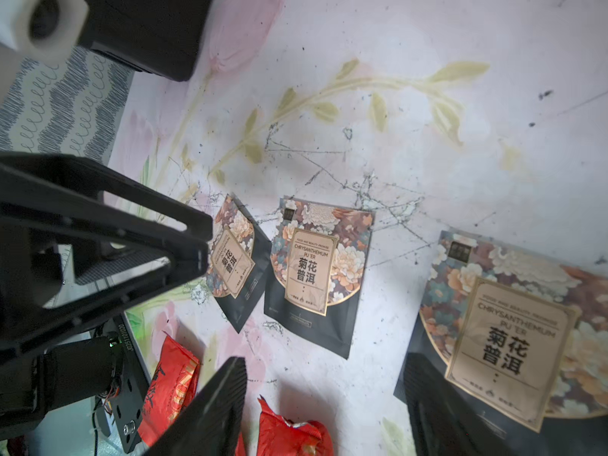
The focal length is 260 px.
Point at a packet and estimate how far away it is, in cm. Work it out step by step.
Location: (314, 279)
Edges: (303, 337), (327, 205)
Apparent size = √((327 − 303)² + (337 − 205)²) = 134 px
True size ≈ 8.9 cm
Distance from the camera = focal length × true size ÷ apparent size = 260 × 8.9 ÷ 134 = 17.3 cm
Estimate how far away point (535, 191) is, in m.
0.118
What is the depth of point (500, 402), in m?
0.117
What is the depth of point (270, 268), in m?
0.206
